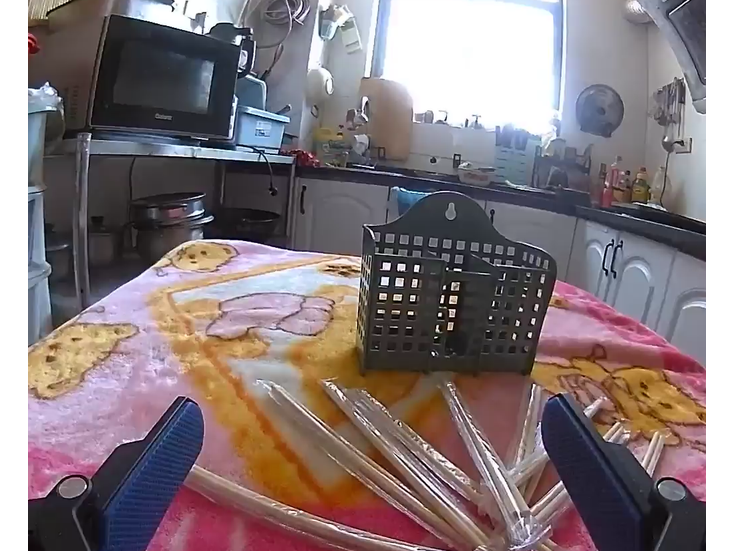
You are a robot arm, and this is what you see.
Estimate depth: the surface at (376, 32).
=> 215.5 centimetres
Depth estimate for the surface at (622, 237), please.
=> 113.7 centimetres
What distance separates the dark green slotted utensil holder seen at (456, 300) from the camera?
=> 36.4 centimetres
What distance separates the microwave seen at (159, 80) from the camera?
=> 77.3 centimetres
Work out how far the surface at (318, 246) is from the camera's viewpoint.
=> 182.8 centimetres
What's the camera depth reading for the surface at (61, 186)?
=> 93.3 centimetres
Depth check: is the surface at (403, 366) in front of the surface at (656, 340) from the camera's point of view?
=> yes
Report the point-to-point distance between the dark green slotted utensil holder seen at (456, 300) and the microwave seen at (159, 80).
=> 82.9 centimetres
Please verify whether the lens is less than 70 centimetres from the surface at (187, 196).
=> no
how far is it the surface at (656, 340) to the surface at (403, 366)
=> 42.0 centimetres
